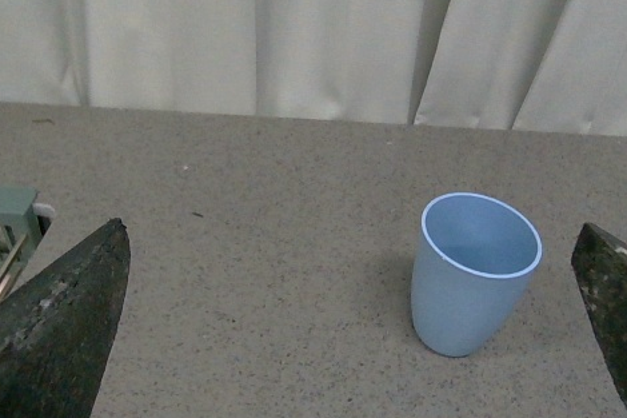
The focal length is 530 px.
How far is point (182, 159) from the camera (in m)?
0.580
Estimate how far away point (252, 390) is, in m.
0.363
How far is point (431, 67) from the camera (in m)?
0.639
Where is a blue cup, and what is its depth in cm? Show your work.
Position in the image: (478, 259)
Opposite edges: (461, 355), (488, 198)
Apparent size = √((488 − 461)² + (355 − 198)²) = 159 px
True size ≈ 11.5 cm
Depth = focal length × true size ÷ apparent size = 530 × 11.5 ÷ 159 = 38.3 cm
